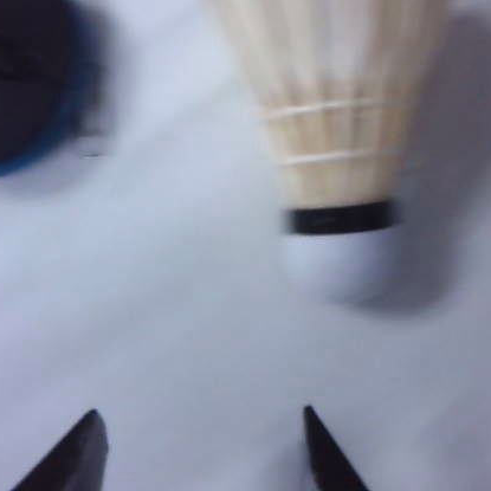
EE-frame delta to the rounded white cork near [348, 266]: right: 2.9 centimetres, then up: 0.6 centimetres, then forward: 3.5 centimetres
